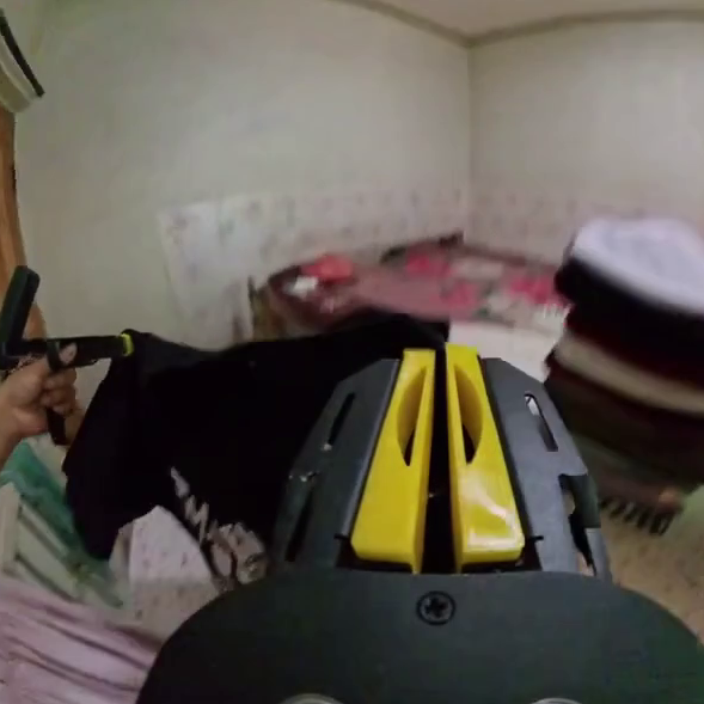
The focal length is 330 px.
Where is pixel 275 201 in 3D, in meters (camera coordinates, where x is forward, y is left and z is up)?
(2.164, 0.556, 1.011)

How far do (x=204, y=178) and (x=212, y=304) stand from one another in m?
0.807

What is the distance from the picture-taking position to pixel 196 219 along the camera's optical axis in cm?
196.1

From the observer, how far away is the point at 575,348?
419 mm

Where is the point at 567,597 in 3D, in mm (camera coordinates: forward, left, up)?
(39, -33, -42)

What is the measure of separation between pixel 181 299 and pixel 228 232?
52.8 centimetres

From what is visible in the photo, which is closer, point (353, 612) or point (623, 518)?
point (353, 612)

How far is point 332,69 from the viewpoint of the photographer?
6.345 ft

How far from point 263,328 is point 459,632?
6.950ft

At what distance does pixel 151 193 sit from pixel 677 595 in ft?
8.707

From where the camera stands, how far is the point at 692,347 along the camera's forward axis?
0.880ft

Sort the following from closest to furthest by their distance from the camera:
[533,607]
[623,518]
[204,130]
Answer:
[533,607] < [623,518] < [204,130]

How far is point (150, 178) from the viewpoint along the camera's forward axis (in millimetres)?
1722

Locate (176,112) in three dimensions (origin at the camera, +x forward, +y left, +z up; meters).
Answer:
(1.632, 1.156, 1.407)

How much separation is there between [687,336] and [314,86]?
258.5 cm

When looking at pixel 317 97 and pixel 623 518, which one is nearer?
pixel 623 518

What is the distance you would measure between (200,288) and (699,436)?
242.9cm

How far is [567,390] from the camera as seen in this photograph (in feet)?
1.481

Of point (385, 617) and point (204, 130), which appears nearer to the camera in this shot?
point (385, 617)

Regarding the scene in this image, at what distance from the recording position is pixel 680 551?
32.0 cm

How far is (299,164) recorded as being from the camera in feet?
7.001

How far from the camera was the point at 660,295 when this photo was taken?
29.3cm

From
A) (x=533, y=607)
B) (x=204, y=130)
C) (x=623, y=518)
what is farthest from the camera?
(x=204, y=130)
